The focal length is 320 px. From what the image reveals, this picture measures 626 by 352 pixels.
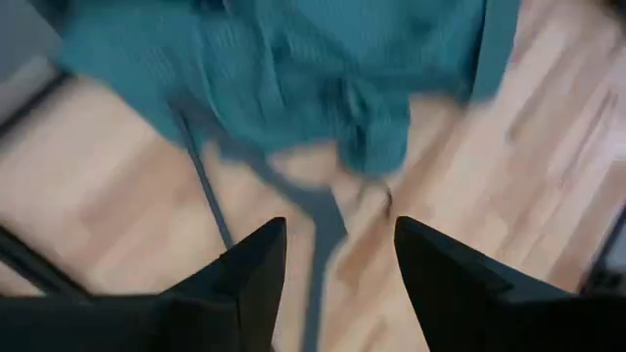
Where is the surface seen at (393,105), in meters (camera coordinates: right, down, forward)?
(0.113, -0.106, 0.457)

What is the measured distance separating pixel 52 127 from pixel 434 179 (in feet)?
1.69

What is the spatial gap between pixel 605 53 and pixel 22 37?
2.979 feet

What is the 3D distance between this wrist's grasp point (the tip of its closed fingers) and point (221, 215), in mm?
328

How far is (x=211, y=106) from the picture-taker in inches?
15.66

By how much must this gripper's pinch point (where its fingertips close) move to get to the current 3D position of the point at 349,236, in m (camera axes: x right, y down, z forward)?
(0.037, 0.061, 0.328)

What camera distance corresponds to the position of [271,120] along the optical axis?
0.42 metres

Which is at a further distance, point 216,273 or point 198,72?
point 198,72

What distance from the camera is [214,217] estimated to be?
0.41 metres

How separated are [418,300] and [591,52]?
2.401 feet

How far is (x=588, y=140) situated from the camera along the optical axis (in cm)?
54.5

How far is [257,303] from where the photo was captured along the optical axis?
0.07 meters

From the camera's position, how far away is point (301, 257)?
0.42 m

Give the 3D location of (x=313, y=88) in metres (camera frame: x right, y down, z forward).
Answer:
(-0.003, -0.124, 0.437)

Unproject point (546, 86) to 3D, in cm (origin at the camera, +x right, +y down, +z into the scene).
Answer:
(40.2, -16.0, 54.5)

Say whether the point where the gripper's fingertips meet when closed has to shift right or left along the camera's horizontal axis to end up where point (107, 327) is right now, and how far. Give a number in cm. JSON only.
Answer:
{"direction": "left", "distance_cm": 3.3}

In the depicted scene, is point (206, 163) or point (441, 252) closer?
point (441, 252)

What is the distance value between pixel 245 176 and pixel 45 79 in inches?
10.54

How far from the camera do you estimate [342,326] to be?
0.42 meters

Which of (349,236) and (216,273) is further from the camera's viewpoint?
(349,236)

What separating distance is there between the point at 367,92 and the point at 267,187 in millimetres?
185

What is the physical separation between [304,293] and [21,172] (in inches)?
14.63

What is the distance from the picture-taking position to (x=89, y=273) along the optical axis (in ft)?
1.21

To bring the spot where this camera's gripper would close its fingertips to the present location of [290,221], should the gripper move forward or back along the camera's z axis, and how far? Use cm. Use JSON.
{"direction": "forward", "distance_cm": 31.4}

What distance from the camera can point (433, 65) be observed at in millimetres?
431
